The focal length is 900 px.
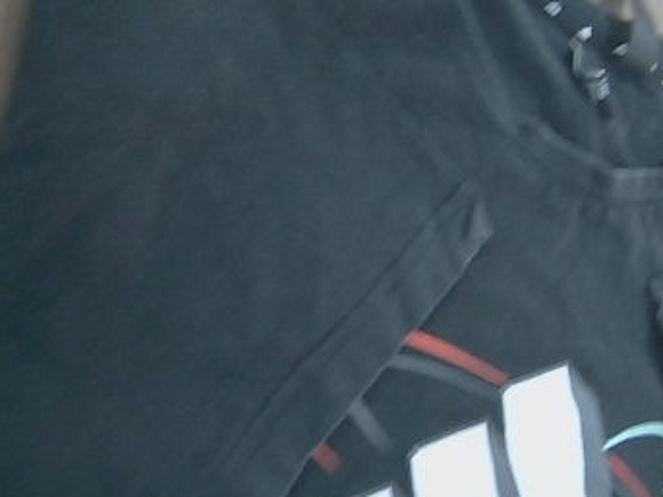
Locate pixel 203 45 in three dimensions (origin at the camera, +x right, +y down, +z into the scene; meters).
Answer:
(-0.042, -0.068, 0.308)

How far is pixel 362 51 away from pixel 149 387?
14.9 cm

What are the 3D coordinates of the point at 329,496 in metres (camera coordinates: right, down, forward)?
(-0.001, 0.084, 0.302)

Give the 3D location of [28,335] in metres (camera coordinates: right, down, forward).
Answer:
(-0.086, 0.025, 0.259)

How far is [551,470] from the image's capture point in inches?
13.90

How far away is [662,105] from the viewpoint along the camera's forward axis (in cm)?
43.0

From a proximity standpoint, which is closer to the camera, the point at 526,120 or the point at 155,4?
the point at 155,4

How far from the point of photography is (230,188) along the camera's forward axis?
0.998 ft

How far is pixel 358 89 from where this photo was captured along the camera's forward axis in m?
0.34

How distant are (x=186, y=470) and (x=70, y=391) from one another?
4.4cm

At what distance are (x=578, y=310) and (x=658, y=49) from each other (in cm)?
13.6

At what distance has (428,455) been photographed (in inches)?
12.78

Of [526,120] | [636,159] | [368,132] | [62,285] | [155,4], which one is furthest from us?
[636,159]

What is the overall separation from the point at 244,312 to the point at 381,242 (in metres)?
0.06

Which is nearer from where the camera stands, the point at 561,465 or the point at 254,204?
the point at 254,204

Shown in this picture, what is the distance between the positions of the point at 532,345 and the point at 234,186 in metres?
0.14

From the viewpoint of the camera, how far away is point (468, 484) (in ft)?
1.09

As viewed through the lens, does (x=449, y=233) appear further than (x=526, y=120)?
No

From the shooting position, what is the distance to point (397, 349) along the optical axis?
32.6cm

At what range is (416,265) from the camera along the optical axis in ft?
1.11

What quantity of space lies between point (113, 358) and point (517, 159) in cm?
18.6

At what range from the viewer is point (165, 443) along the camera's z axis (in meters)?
0.28

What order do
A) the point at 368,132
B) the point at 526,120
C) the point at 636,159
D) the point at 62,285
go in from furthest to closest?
the point at 636,159 → the point at 526,120 → the point at 368,132 → the point at 62,285
